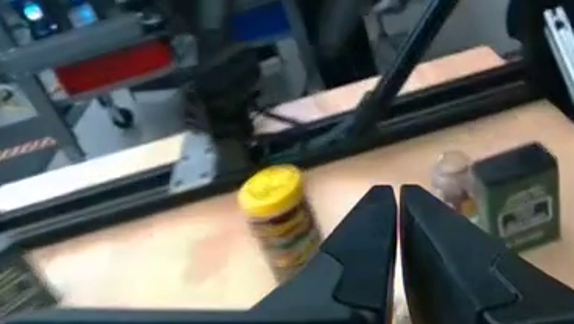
in the picture how much farther away point (x=52, y=117) is than point (x=215, y=229)
No need to be exact.
Answer:
1772 mm
Which sits further from the lens, point (x=137, y=253) or point (x=419, y=212)?
Answer:
point (x=137, y=253)
Between point (x=215, y=229) and point (x=52, y=117), how far is it? No need to be exact.
Answer:
2025 mm
Guess how far point (x=207, y=179) is from the lens. No need to be exact.
Answer:
591 mm
farther from camera: point (x=42, y=203) or point (x=165, y=17)?
Answer:
point (x=42, y=203)
distance from point (x=42, y=203) to point (x=165, y=17)? No need to be exact.
Answer:
312 mm
what is distance between point (x=207, y=179) and point (x=137, y=253)
No need to be exact.
Answer:
105 mm
